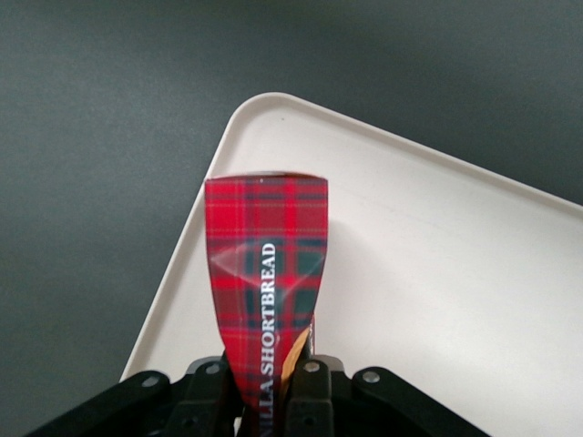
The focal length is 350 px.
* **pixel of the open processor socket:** No open processor socket in view
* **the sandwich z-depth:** No sandwich in view
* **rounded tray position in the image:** [437, 273]
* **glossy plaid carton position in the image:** [265, 273]
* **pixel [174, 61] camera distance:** 0.263 m
